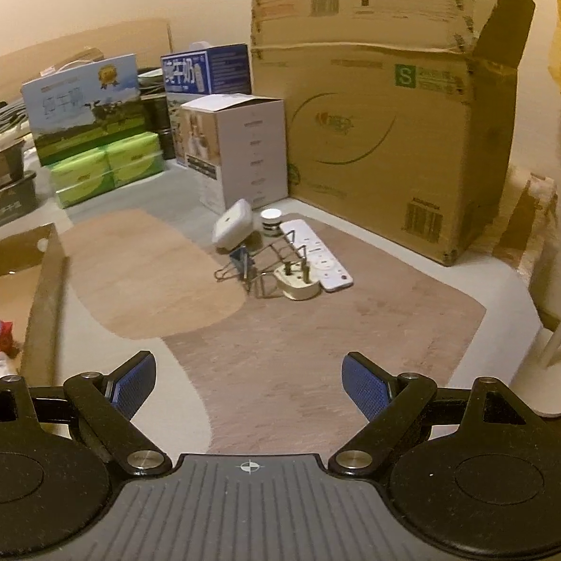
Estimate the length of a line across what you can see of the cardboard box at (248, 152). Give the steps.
True span ≈ 17.5 cm
Edges: (185, 155), (286, 151)
Span in pixels = √((286 − 185)² + (155 − 151)²) = 101 px
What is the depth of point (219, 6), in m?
1.339
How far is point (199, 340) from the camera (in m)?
0.368
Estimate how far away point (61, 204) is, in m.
0.692
